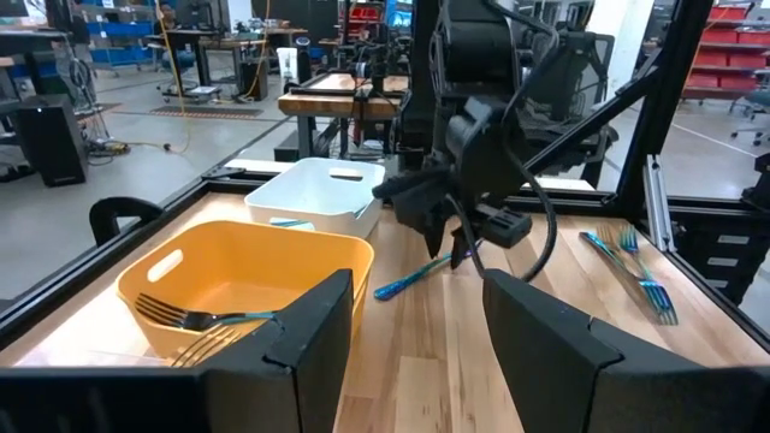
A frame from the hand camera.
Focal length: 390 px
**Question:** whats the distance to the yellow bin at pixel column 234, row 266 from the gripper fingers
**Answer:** Close to 383 mm.

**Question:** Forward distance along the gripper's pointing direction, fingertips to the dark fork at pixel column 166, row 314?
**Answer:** Approx. 218 mm.

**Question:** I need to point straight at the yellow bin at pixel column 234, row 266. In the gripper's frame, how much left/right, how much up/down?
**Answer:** The sideways and vertical offset from the gripper's axis to the yellow bin at pixel column 234, row 266 is 186 mm to the left and 146 mm down.

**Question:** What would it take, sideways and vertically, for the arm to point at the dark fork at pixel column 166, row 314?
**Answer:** 221 mm to the left and 155 mm down should do it.

